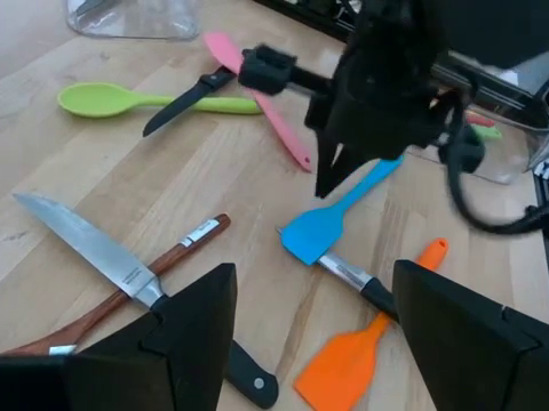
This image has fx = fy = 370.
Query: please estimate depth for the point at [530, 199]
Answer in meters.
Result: 0.435 m
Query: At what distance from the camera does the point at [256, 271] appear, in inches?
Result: 11.3 in
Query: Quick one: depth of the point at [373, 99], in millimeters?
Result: 200 mm
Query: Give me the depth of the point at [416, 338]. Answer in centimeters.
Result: 9.0 cm
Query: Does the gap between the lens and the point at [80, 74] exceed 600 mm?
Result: Nope
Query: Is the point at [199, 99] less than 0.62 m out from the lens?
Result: Yep
